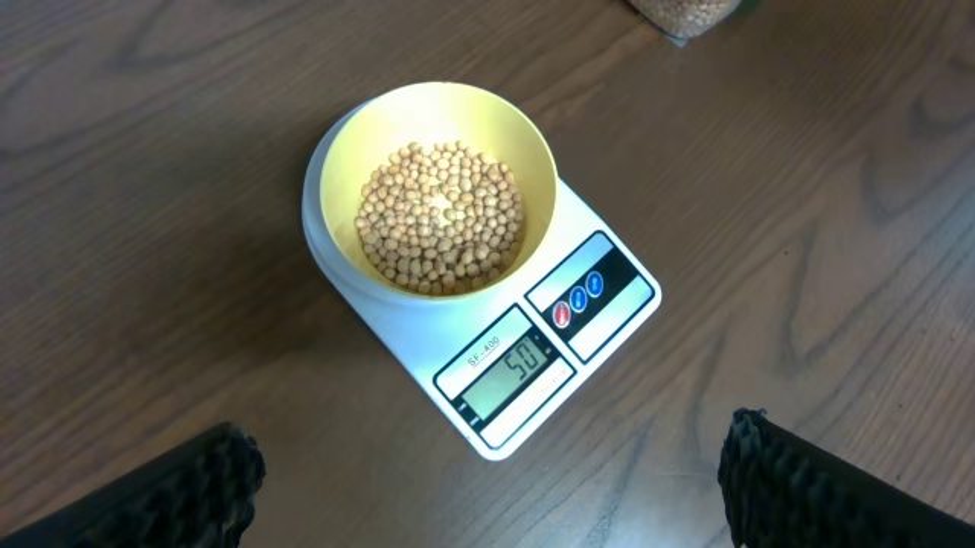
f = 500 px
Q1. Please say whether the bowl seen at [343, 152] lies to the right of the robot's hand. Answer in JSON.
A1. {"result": false}

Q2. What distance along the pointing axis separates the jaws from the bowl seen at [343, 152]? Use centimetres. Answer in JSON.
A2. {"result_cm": 18.8}

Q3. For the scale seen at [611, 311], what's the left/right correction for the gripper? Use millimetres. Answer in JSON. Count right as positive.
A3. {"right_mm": 74}

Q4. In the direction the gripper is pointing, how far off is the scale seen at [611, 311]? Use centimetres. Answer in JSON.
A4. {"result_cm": 19.5}

